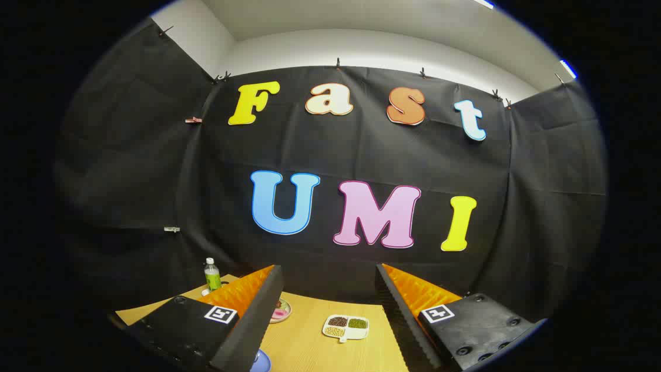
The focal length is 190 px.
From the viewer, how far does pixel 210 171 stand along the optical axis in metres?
0.887

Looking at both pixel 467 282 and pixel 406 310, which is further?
pixel 467 282

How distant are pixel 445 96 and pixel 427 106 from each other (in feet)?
0.454

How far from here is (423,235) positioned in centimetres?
71.0

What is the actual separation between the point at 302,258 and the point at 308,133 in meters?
0.629

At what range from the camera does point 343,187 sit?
775 mm

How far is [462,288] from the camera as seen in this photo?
0.648m

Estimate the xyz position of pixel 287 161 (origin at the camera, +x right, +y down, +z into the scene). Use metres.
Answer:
(-0.190, -0.124, 0.820)

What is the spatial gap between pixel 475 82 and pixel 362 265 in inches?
51.66

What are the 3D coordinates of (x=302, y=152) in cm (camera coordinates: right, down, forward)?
(-11.9, -16.5, 81.2)

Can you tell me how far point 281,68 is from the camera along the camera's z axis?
866 millimetres

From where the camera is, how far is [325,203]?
2.572 ft

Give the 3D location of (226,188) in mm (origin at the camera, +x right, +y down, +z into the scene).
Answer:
(-518, 14, 863)

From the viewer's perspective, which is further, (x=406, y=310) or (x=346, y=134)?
(x=346, y=134)

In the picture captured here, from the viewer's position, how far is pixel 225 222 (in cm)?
86.0

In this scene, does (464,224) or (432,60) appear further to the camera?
(432,60)

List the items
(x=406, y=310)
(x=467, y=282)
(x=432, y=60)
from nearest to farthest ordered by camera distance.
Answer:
(x=406, y=310), (x=467, y=282), (x=432, y=60)

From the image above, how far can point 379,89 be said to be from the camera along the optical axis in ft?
2.582

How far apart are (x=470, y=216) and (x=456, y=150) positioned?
34.2 cm

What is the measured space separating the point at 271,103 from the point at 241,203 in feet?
1.914

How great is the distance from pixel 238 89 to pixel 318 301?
1.331 m

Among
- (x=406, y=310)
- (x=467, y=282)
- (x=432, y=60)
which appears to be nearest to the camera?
(x=406, y=310)

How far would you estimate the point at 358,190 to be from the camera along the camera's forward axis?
764 mm
